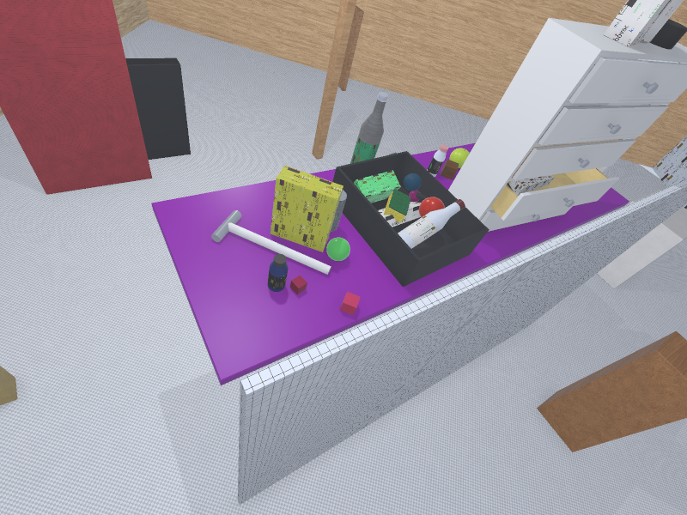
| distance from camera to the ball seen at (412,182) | 44.9 inches |
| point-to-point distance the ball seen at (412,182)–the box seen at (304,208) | 15.8 inches |
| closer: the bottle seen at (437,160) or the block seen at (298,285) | the block |
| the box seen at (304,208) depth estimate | 36.4 inches |
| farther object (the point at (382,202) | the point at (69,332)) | the point at (69,332) |
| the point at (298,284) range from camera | 35.7 inches |
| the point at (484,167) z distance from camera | 43.5 inches |
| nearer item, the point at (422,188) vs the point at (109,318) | the point at (422,188) |
